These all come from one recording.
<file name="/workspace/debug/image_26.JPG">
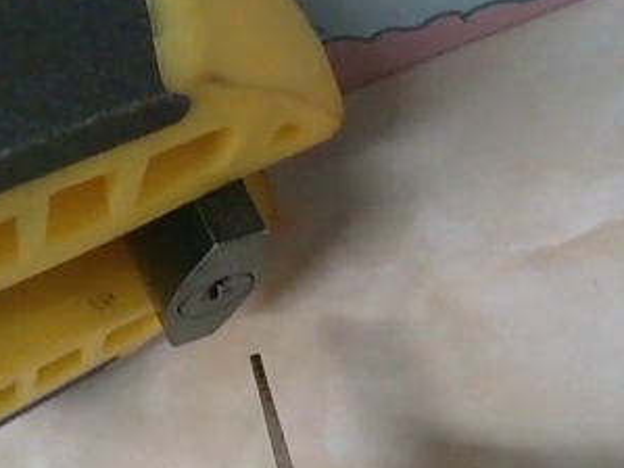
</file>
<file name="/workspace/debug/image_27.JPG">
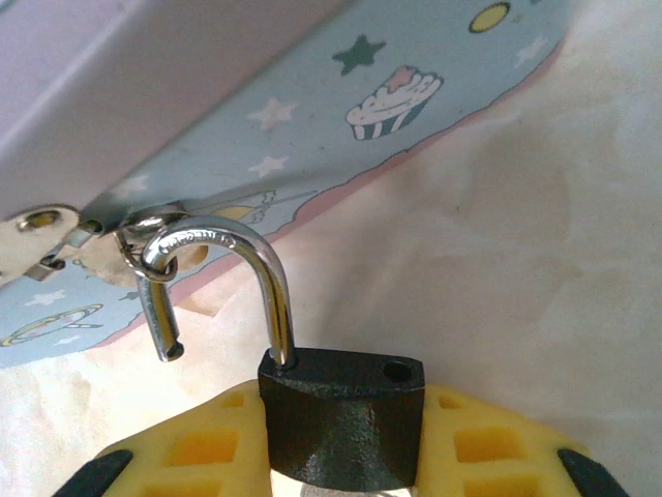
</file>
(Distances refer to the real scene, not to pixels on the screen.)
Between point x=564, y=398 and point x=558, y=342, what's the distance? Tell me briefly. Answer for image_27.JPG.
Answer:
~1.1 cm
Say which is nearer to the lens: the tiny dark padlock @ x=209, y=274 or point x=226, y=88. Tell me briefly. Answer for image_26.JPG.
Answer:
Going with point x=226, y=88.
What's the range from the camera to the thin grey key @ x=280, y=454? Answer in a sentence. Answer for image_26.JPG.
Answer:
It's roughly 11.5 cm from the lens.
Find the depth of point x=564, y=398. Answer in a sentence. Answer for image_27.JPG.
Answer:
Point x=564, y=398 sits about 8.2 cm away.
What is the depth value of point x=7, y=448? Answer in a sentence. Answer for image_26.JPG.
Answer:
Point x=7, y=448 sits about 16.4 cm away.
